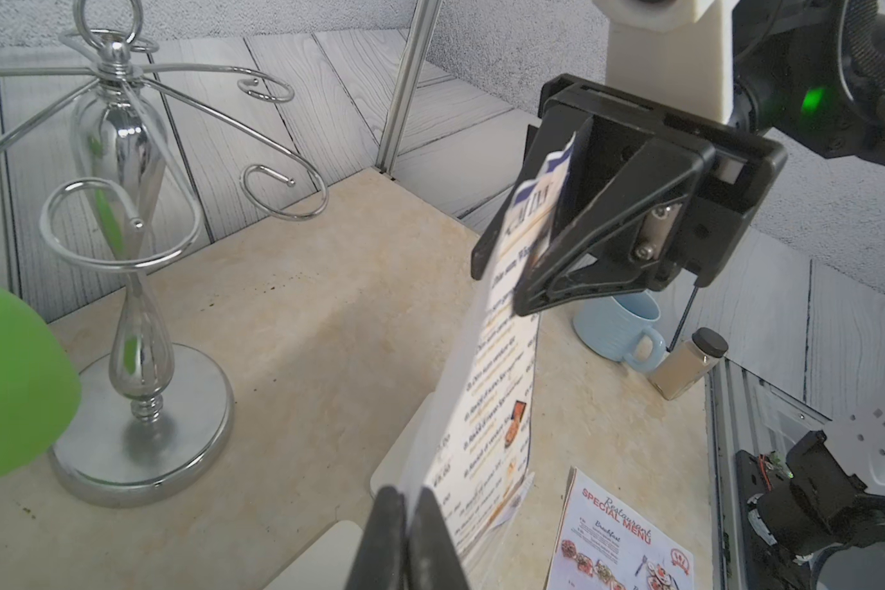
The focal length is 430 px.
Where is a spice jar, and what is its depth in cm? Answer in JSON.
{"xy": [689, 362], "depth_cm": 59.8}
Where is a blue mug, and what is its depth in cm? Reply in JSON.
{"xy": [620, 325], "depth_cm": 62.5}
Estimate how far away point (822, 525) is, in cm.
44.8
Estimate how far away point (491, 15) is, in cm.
74.4
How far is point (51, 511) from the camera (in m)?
0.332
